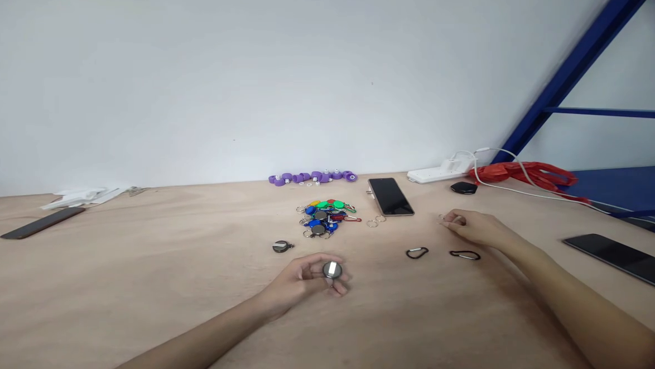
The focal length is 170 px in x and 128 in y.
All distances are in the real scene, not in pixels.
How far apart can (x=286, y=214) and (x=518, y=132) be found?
2.641ft

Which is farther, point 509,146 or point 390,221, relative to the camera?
point 509,146

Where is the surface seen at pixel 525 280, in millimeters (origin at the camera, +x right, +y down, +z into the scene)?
(307, 200, 300)

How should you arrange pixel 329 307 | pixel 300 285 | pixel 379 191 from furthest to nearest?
pixel 379 191
pixel 329 307
pixel 300 285

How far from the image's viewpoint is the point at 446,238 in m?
0.381

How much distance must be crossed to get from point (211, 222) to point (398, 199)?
50.1cm

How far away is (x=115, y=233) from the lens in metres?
0.375

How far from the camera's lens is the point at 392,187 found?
0.517 metres

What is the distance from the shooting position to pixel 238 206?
48.0 centimetres

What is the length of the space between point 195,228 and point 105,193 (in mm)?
594

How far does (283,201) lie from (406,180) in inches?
16.71

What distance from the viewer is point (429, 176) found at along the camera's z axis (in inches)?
24.01

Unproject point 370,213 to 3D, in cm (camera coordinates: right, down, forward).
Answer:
(10.9, 9.9, 45.6)

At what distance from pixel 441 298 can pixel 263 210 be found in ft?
1.379

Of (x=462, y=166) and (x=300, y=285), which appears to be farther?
(x=462, y=166)

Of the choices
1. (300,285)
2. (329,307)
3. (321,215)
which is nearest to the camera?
(300,285)

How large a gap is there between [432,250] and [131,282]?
1.901ft

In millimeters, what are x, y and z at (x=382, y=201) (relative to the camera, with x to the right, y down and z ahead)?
(144, 60, 476)

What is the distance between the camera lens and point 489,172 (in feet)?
1.725

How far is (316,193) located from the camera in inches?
21.61

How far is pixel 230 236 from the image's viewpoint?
38.0cm

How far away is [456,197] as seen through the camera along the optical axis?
519mm
